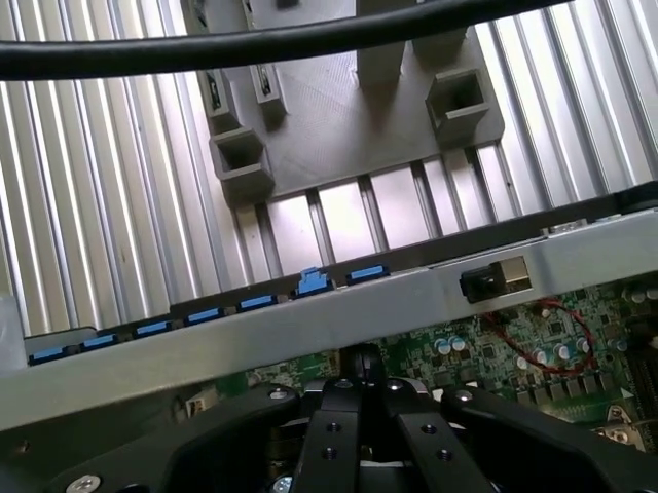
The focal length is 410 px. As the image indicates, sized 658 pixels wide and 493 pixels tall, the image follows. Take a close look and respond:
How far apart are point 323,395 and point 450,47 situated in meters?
0.275

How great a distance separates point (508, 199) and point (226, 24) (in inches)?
9.70

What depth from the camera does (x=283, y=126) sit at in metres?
0.296

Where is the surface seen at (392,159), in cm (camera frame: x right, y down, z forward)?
(4.6, -6.6, 29.1)

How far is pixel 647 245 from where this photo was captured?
0.376ft

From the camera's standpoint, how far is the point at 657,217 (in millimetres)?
115

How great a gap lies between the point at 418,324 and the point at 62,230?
30.4cm

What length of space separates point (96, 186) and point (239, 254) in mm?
126

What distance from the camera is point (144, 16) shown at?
0.319 metres

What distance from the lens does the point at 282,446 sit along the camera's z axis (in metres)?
0.105

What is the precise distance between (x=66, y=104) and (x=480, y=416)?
0.364 m

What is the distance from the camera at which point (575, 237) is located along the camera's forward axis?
0.116 m

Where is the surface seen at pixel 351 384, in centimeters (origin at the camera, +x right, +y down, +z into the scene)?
(0.7, 4.0, 12.1)

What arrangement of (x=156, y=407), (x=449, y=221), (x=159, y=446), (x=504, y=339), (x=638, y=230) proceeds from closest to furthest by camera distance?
(x=159, y=446) → (x=638, y=230) → (x=156, y=407) → (x=504, y=339) → (x=449, y=221)

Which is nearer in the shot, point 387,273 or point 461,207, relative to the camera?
point 387,273

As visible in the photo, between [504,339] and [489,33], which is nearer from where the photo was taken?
[504,339]

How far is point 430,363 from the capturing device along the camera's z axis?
0.861 ft

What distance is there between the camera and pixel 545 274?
0.383 ft

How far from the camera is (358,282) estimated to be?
0.456ft

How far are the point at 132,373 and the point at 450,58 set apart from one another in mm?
286

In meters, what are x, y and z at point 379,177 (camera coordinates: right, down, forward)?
(0.037, -0.054, 0.294)

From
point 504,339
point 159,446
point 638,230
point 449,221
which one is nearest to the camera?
point 159,446

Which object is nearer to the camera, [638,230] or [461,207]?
[638,230]
